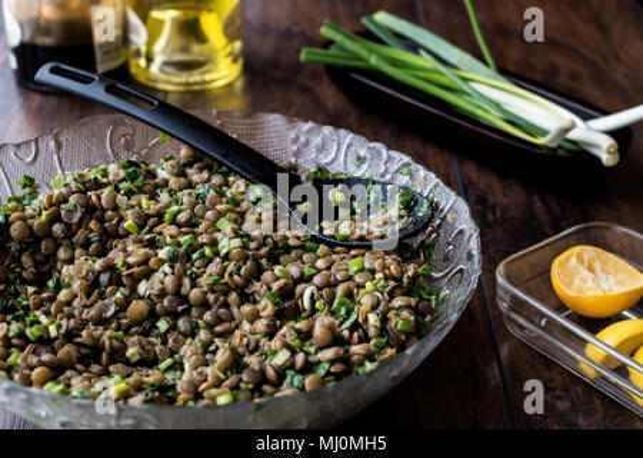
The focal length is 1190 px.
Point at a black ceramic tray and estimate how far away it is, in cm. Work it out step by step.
Pixel: (469, 129)
Edge pixels: (329, 75), (620, 161)
Size in the image = √((620 − 329)² + (161 − 75)²) = 303 px
Actual size ≈ 24.9 cm
Distance = focal length × actual size ÷ size in the image = 1190 × 24.9 ÷ 303 = 97.8 cm
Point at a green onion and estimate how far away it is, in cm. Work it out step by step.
Pixel: (466, 83)
Edge pixels: (323, 26), (617, 146)
Size in the image = √((617 − 323)² + (146 − 26)²) = 318 px
Actual size ≈ 26.7 cm
Distance = focal length × actual size ÷ size in the image = 1190 × 26.7 ÷ 318 = 99.9 cm
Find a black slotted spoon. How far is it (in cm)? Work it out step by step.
Pixel: (225, 148)
Edge pixels: (42, 67), (416, 234)
Size in the image = √((416 − 42)² + (234 − 67)²) = 410 px
Actual size ≈ 28.5 cm
Distance = focal length × actual size ÷ size in the image = 1190 × 28.5 ÷ 410 = 82.7 cm
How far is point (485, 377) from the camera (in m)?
0.774
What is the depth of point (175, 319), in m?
0.749
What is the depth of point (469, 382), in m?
0.769
